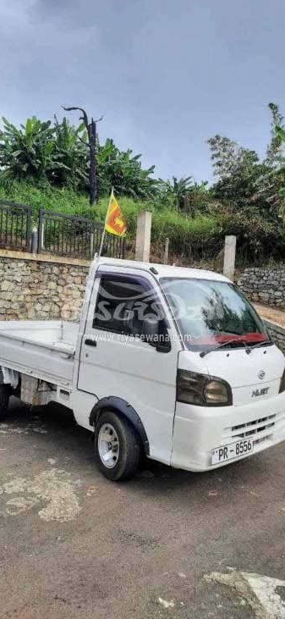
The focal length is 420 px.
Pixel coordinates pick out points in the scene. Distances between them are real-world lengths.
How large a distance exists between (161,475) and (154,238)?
15.3 metres

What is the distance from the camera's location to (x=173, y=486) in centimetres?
380

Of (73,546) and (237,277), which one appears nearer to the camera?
(73,546)

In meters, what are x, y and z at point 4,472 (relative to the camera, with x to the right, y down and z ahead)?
(-1.28, 1.51, 3.87)

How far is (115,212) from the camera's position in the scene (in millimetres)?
8689

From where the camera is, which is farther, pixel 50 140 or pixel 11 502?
pixel 50 140

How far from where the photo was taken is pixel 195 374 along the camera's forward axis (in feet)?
10.8

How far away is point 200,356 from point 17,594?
1976 millimetres

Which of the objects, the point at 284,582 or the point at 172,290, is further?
the point at 172,290

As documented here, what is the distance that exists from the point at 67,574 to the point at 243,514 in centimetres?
152

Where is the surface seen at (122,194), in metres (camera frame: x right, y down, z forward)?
(-1.15, -6.53, 23.90)

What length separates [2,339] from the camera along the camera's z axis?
5211 mm

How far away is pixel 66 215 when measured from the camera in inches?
412

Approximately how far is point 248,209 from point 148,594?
16597 millimetres

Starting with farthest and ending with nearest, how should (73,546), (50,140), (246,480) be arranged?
1. (50,140)
2. (246,480)
3. (73,546)

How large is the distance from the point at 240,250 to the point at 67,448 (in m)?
14.7

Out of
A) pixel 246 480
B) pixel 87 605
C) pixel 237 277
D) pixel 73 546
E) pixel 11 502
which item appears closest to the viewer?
pixel 87 605

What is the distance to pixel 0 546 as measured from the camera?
9.14 ft

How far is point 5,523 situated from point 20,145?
71.1 feet

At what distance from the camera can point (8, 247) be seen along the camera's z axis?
979cm

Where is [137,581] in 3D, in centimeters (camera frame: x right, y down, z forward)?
(-3, 164, 252)

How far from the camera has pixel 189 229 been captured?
1862 cm

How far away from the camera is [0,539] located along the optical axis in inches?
113
